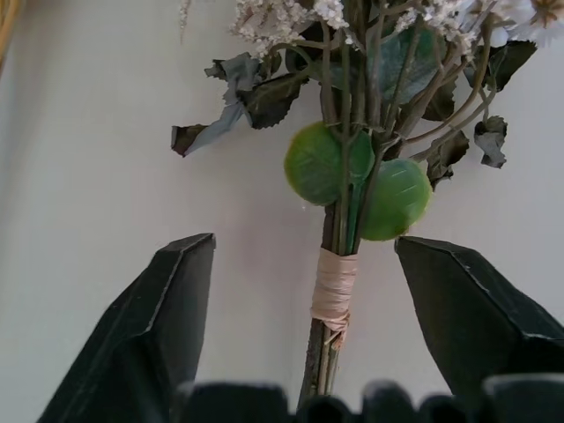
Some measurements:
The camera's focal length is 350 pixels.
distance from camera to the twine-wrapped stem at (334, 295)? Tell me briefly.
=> The z-distance from the camera to the twine-wrapped stem at (334, 295) is 11.4 cm.
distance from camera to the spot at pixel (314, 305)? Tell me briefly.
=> The z-distance from the camera to the spot at pixel (314, 305) is 11.8 cm.
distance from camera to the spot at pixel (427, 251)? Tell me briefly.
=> The z-distance from the camera to the spot at pixel (427, 251) is 9.3 cm.
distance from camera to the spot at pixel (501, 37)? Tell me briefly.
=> The z-distance from the camera to the spot at pixel (501, 37) is 11.9 cm.
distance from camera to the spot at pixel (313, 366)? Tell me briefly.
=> The z-distance from the camera to the spot at pixel (313, 366) is 12.0 cm.
